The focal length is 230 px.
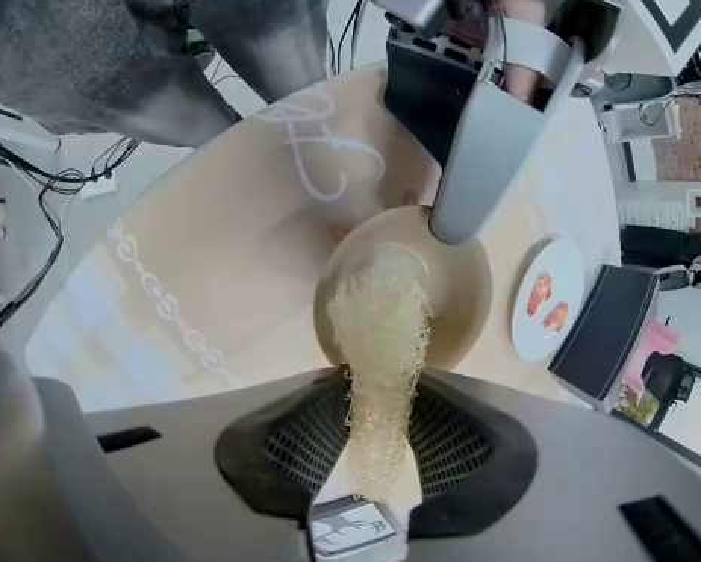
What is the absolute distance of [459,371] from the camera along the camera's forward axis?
223 mm

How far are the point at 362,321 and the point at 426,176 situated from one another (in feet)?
0.443

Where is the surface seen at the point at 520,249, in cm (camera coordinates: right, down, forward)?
(17.6, -2.9, 19.9)

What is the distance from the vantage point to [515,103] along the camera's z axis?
55 mm

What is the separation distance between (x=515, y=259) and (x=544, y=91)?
0.185 meters

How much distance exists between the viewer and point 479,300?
146 mm

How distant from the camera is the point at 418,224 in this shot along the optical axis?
125mm

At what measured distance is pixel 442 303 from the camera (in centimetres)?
16.1

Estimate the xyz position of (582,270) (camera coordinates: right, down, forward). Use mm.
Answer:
(313, -4, 222)

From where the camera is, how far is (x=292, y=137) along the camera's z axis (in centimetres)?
14.1

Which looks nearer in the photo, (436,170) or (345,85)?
(345,85)

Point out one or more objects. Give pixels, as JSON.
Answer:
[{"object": "pale mesh scrubber", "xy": [382, 337]}]

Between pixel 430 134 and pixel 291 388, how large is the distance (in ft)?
0.513

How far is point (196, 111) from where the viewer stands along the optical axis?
267 millimetres

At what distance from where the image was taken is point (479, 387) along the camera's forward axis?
0.255 feet

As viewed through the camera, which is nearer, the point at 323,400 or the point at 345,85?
the point at 323,400

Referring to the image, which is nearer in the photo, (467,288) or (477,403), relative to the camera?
(477,403)

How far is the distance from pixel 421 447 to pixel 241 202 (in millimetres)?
177
